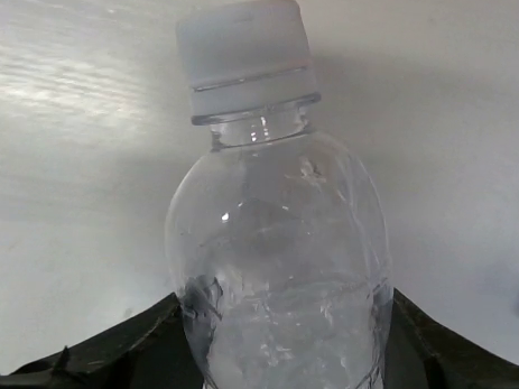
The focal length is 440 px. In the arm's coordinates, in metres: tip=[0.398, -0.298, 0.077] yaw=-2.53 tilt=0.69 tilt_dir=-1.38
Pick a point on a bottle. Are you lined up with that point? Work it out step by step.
Bottle: at (277, 247)
Where the gripper would land if lowered vertically: (296, 290)
Offset right in the picture ≈ -0.007 m
Offset up in the picture ≈ 0.017 m
Picture right, in the arm's axes = (cos(yaw), sin(yaw)) = (cos(-2.53), sin(-2.53)) = (-0.819, -0.574)
Picture up, in the arm's axes = (-sin(yaw), cos(yaw)) = (0.574, -0.819)
Move = offset right · picture right + offset up · picture up = -0.007 · (-0.819, -0.574) + 0.017 · (0.574, -0.819) = (0.015, -0.010) m
Goal = tip + move = (0.398, -0.298) + (0.015, -0.010) = (0.413, -0.308) m
Distance to move = √(0.015² + (-0.010)²) = 0.018 m
Lined up (within 0.02 m)? 0.018 < 0.02, so yes
